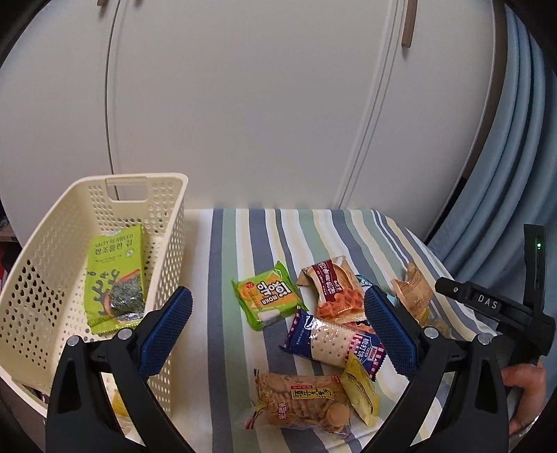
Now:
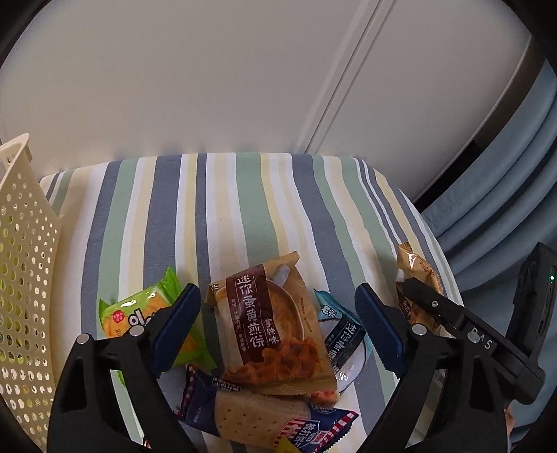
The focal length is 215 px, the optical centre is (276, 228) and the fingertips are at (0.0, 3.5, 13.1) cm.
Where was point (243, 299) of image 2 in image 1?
[323, 270]
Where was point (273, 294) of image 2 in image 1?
[336, 269]
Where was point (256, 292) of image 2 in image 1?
[328, 268]
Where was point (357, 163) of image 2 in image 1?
[373, 213]
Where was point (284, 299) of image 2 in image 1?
[341, 272]
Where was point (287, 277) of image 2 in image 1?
[342, 262]
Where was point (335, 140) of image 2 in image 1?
[356, 198]
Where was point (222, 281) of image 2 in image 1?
[309, 266]
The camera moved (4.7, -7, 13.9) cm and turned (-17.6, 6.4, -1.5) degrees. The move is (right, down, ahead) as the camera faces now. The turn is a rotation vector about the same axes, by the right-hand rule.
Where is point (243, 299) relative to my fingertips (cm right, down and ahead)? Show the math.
In image 1: (323, 270)
Lens distortion: small
With the camera's turn undone = (323, 270) rotated by (17.6, -6.4, 1.5) degrees = (298, 204)
Disparity in y = 204 - 299 = -95 px
Pixels from centre = 204 - 228 = -24 px
Depth = (focal length * move down - pixels from centre * move ahead) / disparity = (215 * (-7) - (-24) * 13.9) / (-95) = (-1505 - (-333.6)) / (-95) = -1171.4 / (-95) = 12.3 cm
Right of the camera: about -2.0 cm
Down from the camera: about 4.2 cm
Offset = (right, down, depth) - fingertips = (-2.0, 4.2, 12.3) - (0.0, 3.5, 13.1) = (-2.0, 0.7, -0.8) cm
Between the fingers? yes
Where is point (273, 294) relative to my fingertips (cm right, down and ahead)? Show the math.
In image 1: (336, 269)
Lens distortion: small
With the camera's turn undone = (336, 269) rotated by (17.6, -6.4, 1.5) degrees = (310, 203)
Disparity in y = 203 - 294 = -91 px
Pixels from centre = 203 - 228 = -25 px
Depth = (focal length * move down - pixels from centre * move ahead) / disparity = (215 * (-7) - (-25) * 13.9) / (-91) = (-1505 - (-347.5)) / (-91) = -1157.5 / (-91) = 12.7 cm
Right of the camera: about -0.1 cm
Down from the camera: about 4.0 cm
Offset = (right, down, depth) - fingertips = (-0.1, 4.0, 12.7) - (0.0, 3.5, 13.1) = (-0.1, 0.5, -0.4) cm
Between the fingers? yes
